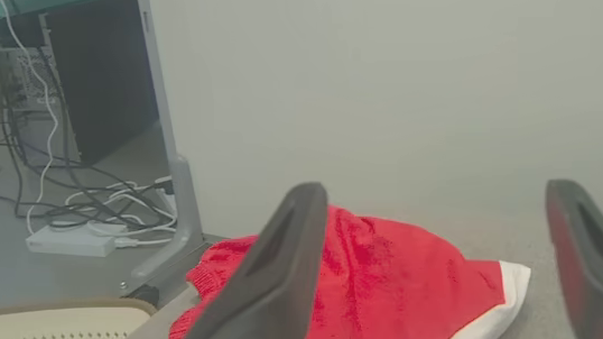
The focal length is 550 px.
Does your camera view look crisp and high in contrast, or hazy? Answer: The view looks hazy and washed out, with fairly low contrast.
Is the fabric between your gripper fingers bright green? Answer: No, it's red with some white.
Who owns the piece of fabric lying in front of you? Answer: I can't tell who owns it from the photo.
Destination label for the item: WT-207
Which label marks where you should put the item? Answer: The item should go to the place labelled WT-207.
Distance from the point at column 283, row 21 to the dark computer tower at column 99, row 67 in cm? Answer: 102.4
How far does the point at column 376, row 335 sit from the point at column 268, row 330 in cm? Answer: 25.4
